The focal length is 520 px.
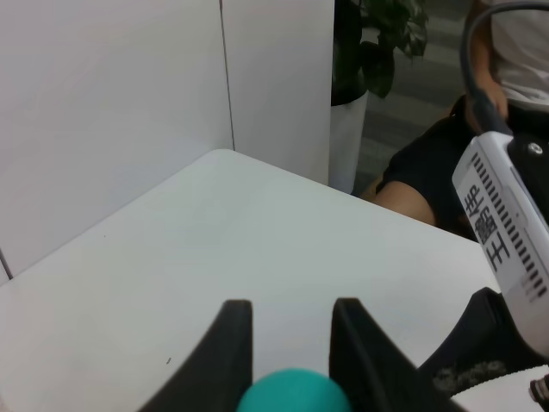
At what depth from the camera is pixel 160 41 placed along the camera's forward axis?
0.62 metres

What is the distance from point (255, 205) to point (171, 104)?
169 millimetres

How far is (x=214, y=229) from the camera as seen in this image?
633 mm

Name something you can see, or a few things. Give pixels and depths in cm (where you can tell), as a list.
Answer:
- test tube [291, 392]
- potted plant [369, 51]: 152.2 cm
- seated person [429, 180]: 88.4 cm

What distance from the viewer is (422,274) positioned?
568mm

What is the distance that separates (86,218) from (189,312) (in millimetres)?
191

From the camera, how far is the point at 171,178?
28.50 inches

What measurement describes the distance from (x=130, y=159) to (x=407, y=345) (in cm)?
39.0

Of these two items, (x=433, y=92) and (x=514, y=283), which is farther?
(x=433, y=92)

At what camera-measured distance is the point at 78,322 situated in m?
0.52

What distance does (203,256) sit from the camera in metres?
0.59

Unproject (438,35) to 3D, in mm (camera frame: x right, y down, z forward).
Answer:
(896, -932, 2882)

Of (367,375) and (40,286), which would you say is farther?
(40,286)

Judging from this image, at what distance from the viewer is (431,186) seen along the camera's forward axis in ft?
2.88

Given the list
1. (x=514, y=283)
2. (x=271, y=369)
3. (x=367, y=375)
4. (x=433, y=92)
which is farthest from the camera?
(x=433, y=92)

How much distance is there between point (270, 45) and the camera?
815 millimetres

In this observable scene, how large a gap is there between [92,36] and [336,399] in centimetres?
54.2

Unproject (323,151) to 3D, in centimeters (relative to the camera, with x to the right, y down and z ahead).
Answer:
(10.6, -11.8, 112.6)
